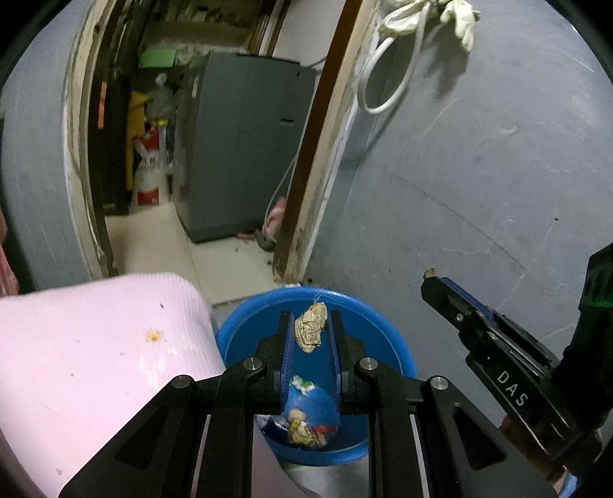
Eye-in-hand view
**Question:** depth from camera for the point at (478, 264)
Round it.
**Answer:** About 47 cm.

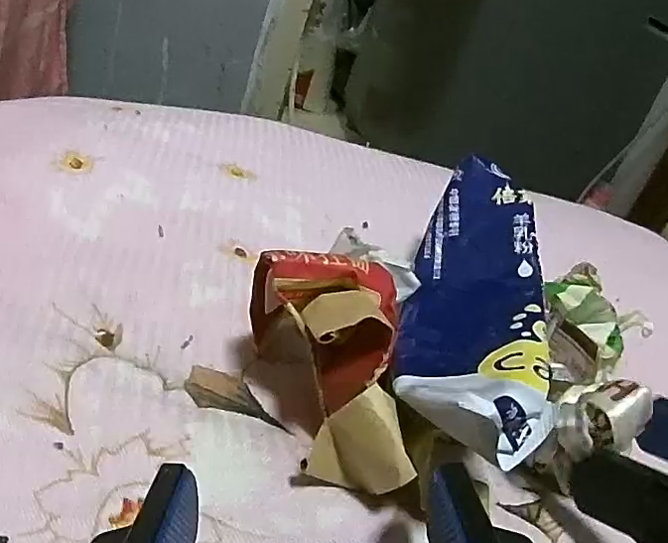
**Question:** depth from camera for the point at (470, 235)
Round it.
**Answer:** About 20 cm.

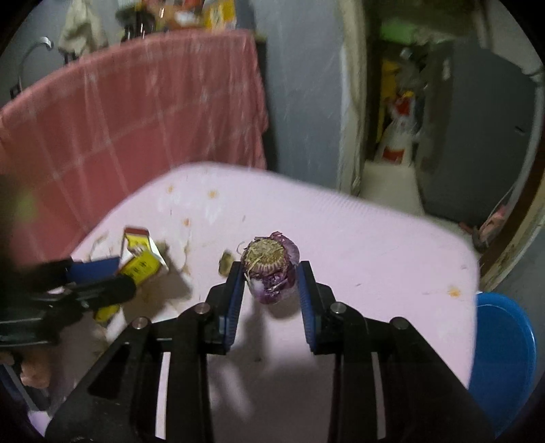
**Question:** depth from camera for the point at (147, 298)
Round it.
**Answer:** About 15 cm.

